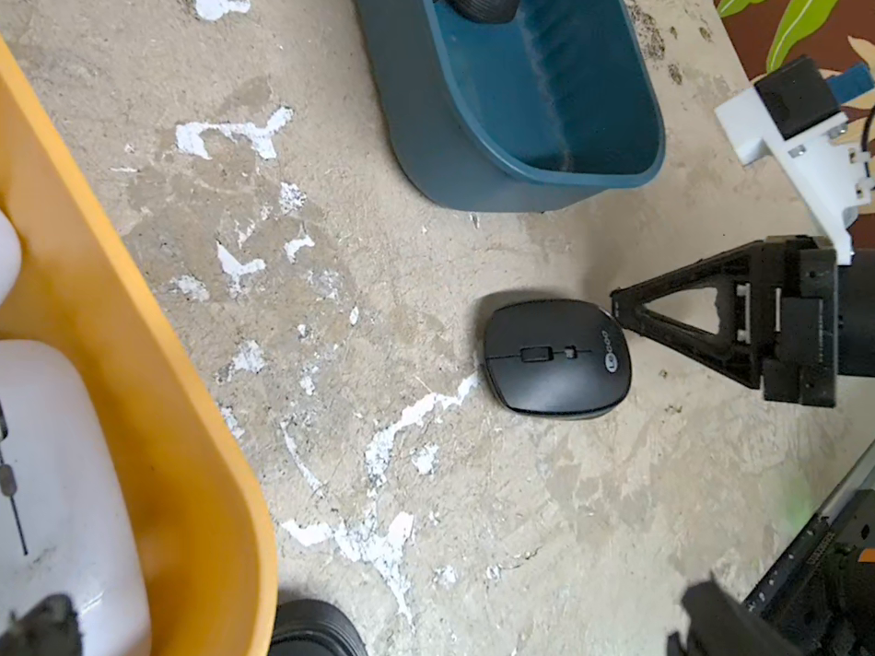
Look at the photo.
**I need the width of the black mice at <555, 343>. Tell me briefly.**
Width-wise, the black mice at <555, 343> comes in at 2.3 inches.

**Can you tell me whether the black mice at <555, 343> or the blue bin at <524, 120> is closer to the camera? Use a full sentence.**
Weighing the black mice at <555, 343> against the blue bin at <524, 120> for camera distance, the nearer is the black mice.

